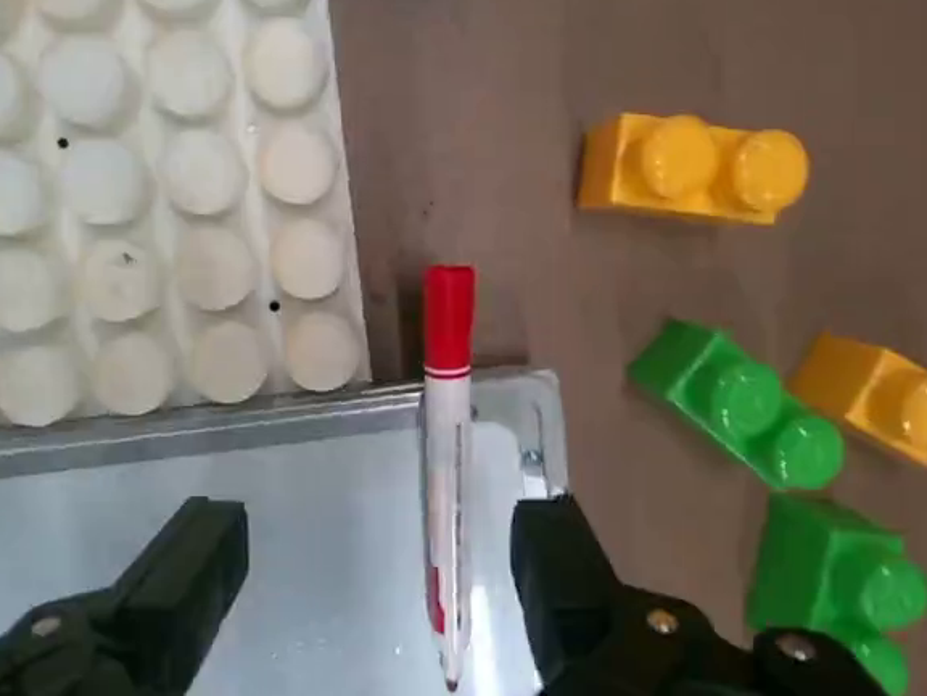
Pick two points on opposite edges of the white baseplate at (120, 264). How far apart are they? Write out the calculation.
Real span ≈ 12.6 cm
Edge pixels: (94, 19), (137, 411)
Span in pixels = √((137 − 94)² + (411 − 19)²) = 394 px
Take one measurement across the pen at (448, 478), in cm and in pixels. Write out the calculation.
Real span ≈ 1.5 cm
Edge pixels: (427, 478), (469, 478)
Span in pixels = 469 − 427 = 42 px
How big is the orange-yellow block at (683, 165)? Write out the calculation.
Real span ≈ 7.4 cm
Edge pixels: (585, 157), (806, 176)
Span in pixels = √((806 − 585)² + (176 − 157)²) = 222 px
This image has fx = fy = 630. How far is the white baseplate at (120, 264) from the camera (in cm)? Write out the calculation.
Distance = focal length × real span ÷ span in pixels = 630 × 12.6 ÷ 394 = 20.1 cm
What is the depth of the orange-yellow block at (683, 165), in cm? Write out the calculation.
Distance = focal length × real span ÷ span in pixels = 630 × 7.4 ÷ 222 = 21.0 cm
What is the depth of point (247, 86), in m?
0.202
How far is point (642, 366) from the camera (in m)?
0.253
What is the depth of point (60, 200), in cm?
20.0
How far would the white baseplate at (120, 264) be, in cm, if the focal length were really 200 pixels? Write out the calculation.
Distance = focal length × real span ÷ span in pixels = 200 × 12.6 ÷ 394 = 6.4 cm
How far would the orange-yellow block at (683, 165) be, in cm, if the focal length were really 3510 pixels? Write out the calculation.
Distance = focal length × real span ÷ span in pixels = 3510 × 7.4 ÷ 222 = 117.0 cm
